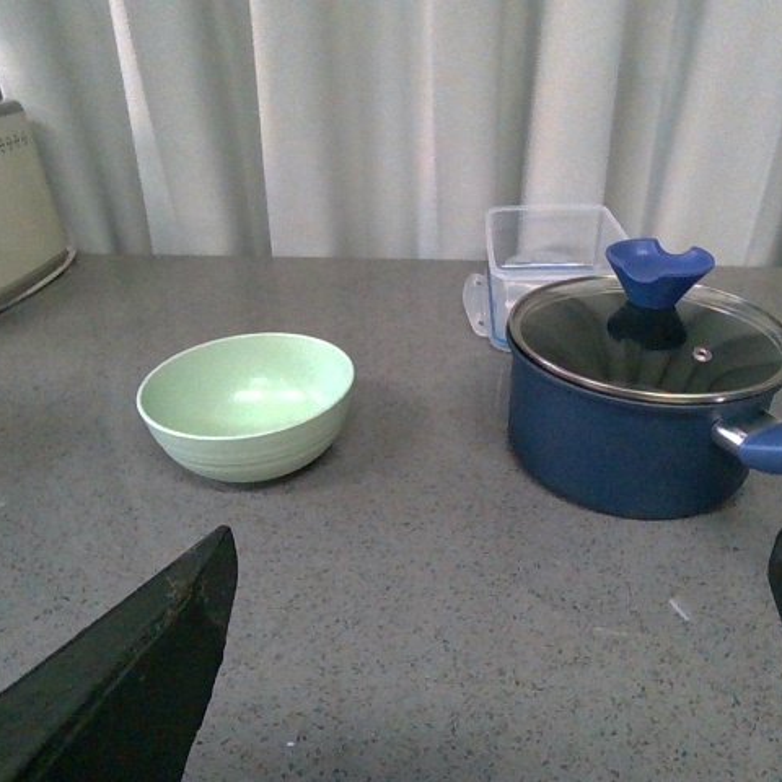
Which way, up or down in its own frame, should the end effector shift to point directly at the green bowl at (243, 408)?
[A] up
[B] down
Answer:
B
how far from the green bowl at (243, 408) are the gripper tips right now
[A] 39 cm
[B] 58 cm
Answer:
A
